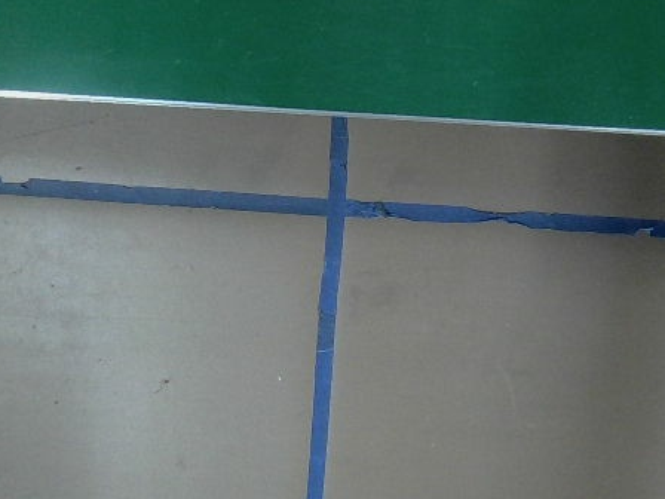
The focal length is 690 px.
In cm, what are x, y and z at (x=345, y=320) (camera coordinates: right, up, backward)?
(0.7, -4.2, -40.7)

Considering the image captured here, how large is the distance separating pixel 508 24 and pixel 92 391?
0.305 metres

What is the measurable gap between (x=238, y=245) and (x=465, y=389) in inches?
6.32

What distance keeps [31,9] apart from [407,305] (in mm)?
245

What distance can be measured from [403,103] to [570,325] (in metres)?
0.181

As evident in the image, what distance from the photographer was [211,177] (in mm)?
395

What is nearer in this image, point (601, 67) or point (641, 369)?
point (601, 67)

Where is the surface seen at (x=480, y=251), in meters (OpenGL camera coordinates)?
(0.086, -0.001, -0.402)

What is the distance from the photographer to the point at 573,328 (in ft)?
1.341

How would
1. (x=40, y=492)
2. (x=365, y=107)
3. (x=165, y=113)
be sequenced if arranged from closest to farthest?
1. (x=365, y=107)
2. (x=165, y=113)
3. (x=40, y=492)

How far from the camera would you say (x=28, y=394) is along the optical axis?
410 mm

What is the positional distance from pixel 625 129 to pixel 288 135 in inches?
6.89

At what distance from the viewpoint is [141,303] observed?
404 mm

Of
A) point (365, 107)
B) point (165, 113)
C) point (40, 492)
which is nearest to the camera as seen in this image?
point (365, 107)

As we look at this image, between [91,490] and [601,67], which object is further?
[91,490]

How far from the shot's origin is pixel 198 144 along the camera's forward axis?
393 millimetres

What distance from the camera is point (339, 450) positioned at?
41.6 cm

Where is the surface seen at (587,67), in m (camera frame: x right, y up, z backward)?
(0.115, 0.082, -0.318)

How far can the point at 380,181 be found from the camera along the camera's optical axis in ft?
1.302

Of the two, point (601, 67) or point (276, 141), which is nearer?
point (601, 67)

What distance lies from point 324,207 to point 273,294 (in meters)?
0.059

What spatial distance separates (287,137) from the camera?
1.289 feet

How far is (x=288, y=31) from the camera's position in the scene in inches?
12.41
